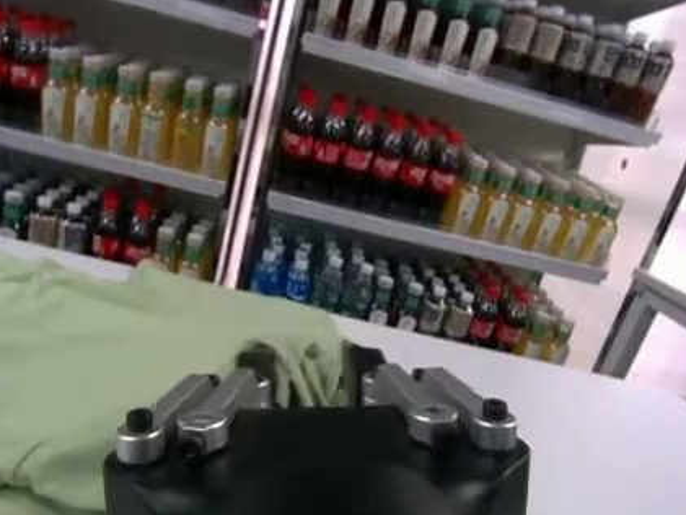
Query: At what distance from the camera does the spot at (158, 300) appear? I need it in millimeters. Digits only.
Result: 419
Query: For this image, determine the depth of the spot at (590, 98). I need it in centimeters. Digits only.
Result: 133
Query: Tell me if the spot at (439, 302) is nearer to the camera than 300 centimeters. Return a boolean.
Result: True
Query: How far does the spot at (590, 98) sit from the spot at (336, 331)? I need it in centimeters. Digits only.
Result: 115
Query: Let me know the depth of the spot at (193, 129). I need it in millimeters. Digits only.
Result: 1224
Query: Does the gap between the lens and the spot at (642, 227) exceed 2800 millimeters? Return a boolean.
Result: False
